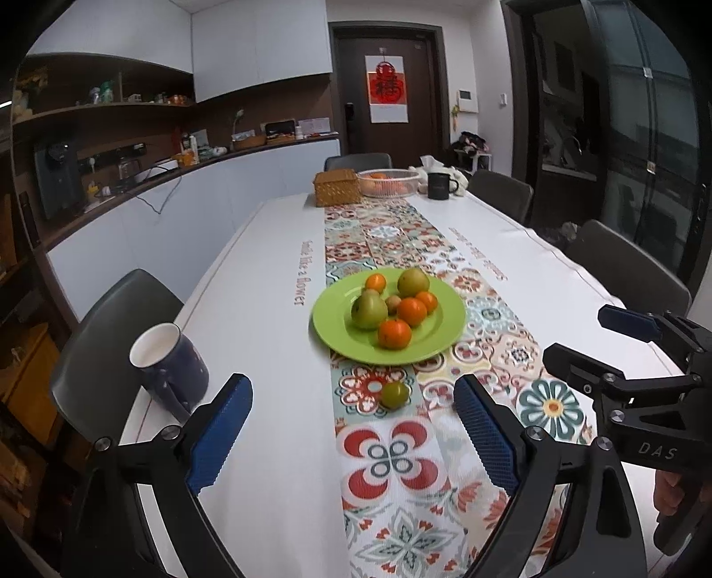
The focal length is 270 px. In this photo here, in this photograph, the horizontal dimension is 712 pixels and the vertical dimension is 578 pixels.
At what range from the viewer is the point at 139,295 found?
0.415 meters

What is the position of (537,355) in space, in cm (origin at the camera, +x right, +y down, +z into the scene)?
(24.8, 7.1, 30.3)

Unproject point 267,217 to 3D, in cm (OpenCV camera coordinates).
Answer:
(-29.9, -29.5, 89.3)

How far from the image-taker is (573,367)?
100 millimetres

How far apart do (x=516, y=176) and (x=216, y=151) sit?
222.6 cm

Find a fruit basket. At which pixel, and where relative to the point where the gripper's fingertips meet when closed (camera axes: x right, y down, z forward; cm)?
(390, 182), offset (13.4, -46.2, 78.0)

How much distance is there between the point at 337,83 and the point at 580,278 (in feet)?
7.000

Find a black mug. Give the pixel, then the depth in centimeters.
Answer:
(438,186), 87.8 centimeters

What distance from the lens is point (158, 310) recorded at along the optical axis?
443 millimetres

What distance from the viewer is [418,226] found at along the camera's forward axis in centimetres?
68.8

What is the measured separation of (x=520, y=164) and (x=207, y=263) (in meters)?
2.192

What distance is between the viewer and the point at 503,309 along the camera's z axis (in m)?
0.389

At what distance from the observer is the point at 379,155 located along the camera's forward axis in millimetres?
1314

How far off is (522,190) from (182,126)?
243.9 centimetres

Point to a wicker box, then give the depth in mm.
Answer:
(337, 187), 877 mm

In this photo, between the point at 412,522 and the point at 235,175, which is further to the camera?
the point at 235,175

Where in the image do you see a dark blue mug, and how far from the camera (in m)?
[169, 367], 0.244 m

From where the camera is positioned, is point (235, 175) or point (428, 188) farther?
point (235, 175)

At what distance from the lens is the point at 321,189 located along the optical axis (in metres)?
0.875

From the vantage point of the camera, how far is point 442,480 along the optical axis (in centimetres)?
20.0
